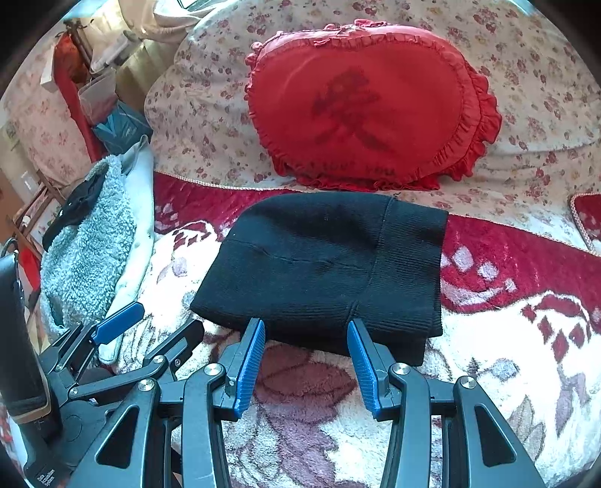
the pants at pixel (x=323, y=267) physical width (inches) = 5
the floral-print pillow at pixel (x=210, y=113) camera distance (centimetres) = 48
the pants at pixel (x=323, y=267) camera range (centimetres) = 18
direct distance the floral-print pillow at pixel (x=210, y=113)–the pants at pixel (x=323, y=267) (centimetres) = 56
